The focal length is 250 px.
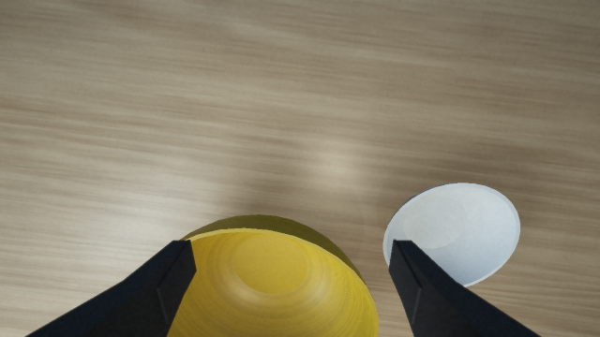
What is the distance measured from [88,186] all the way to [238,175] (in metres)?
0.151

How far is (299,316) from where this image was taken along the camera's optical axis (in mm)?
274

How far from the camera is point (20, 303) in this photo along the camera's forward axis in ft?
1.030

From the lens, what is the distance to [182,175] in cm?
23.7

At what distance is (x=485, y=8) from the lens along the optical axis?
17.7 cm

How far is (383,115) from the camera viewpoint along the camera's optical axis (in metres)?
0.207

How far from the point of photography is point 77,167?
0.785 ft

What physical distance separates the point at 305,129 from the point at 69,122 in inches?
8.22

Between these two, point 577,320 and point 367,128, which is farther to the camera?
point 577,320

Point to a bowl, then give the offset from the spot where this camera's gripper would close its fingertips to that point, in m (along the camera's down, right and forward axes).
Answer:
(458,229), offset (0.024, 0.154, 0.141)

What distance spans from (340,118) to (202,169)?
134 mm

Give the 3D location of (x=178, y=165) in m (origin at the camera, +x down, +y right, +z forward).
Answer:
(-0.003, -0.113, 0.233)

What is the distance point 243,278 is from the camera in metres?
0.275

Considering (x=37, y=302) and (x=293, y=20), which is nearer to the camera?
(x=293, y=20)

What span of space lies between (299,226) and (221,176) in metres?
0.094

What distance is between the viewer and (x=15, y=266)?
29.1cm

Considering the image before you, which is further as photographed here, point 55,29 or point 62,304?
point 62,304

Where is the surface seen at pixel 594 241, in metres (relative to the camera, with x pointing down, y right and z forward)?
(0.071, 0.283, 0.241)
